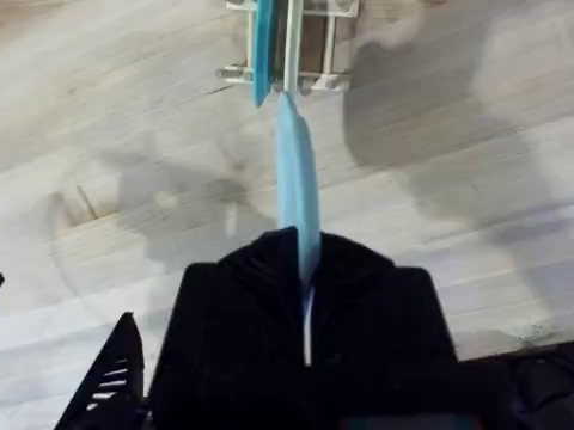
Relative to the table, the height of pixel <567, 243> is 0.0 in.
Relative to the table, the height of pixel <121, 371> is 9.8 in.
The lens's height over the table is 18.0 in.
